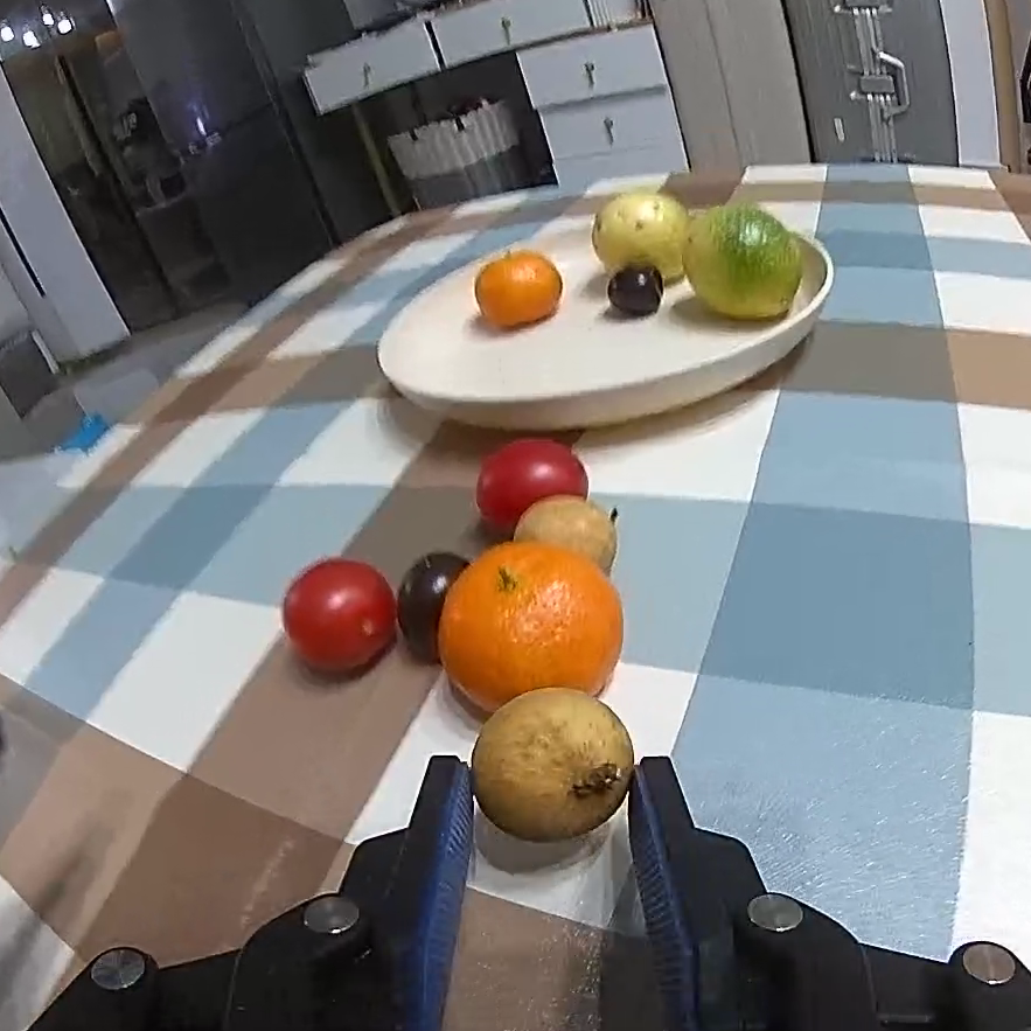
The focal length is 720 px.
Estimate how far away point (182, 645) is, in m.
0.231
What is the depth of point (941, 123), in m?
1.146
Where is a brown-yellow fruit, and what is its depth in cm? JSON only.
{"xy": [552, 778], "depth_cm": 11.9}
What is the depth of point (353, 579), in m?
0.186
